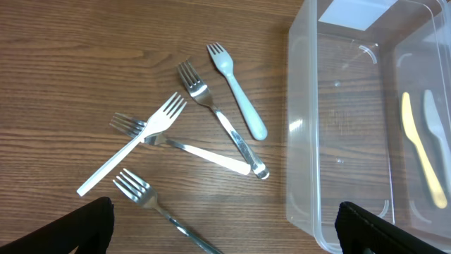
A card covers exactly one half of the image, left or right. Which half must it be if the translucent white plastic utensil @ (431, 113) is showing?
left
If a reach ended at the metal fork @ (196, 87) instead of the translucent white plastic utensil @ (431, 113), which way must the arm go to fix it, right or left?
right
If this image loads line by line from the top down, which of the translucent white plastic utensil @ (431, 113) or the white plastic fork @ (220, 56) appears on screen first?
the white plastic fork
